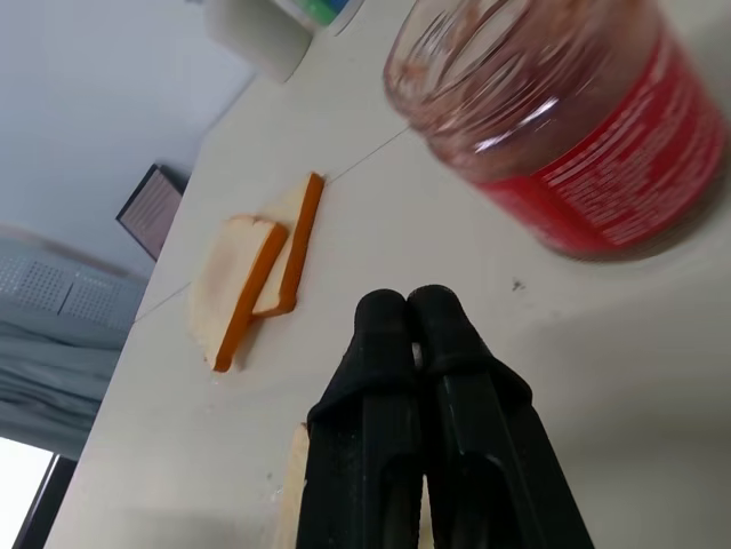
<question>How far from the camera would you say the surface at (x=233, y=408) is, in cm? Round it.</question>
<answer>30 cm</answer>
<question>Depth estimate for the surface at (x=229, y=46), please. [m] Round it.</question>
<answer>0.53 m</answer>
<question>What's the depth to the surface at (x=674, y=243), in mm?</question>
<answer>125 mm</answer>
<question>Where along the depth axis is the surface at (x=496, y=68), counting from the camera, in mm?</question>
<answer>96 mm</answer>
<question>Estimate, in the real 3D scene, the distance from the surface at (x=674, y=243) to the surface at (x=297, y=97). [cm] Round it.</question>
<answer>43 cm</answer>
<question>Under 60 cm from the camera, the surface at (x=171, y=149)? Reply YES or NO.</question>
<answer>NO</answer>
